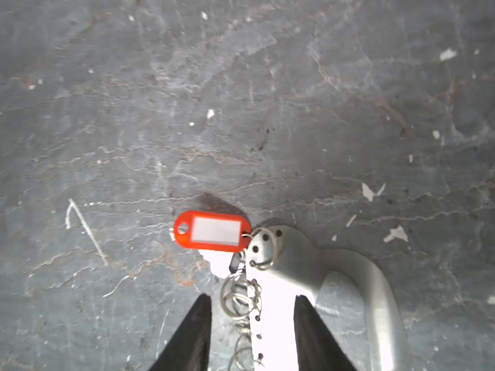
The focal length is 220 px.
(1) From where this photo was taken, how far away is the red key in meters?
Solution: 0.142m
(2) What's the z-distance of the flat grey tag from the camera in meters?
Solution: 0.135m
